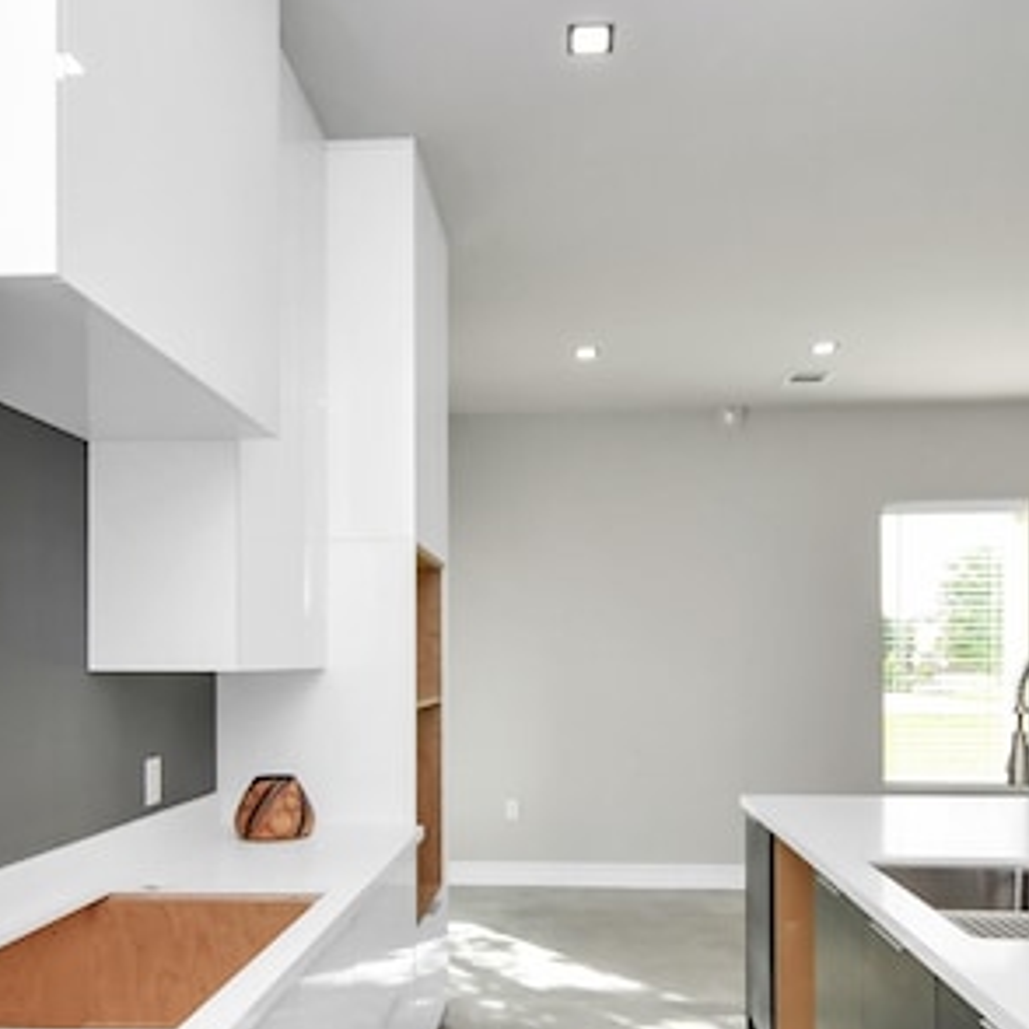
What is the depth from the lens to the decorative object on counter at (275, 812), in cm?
275.2
